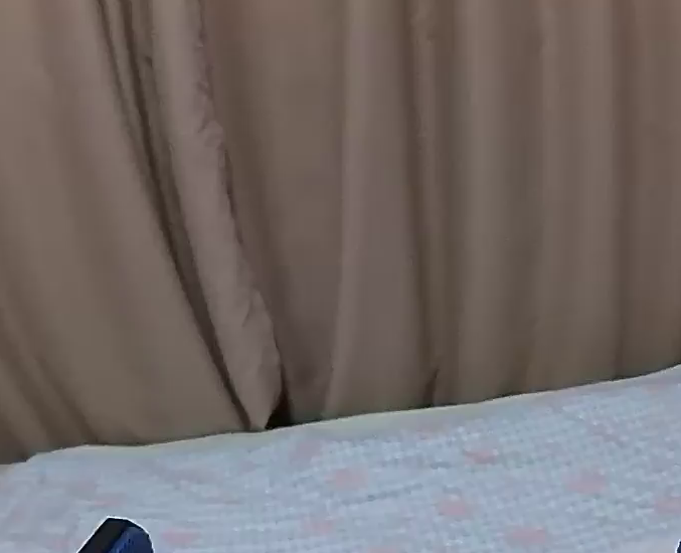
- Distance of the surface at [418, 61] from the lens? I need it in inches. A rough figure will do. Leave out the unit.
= 37
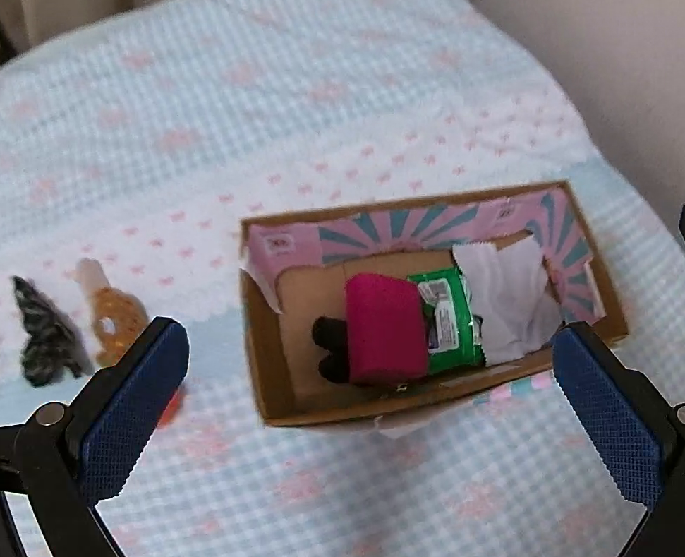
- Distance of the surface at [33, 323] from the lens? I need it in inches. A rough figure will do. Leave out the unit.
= 15
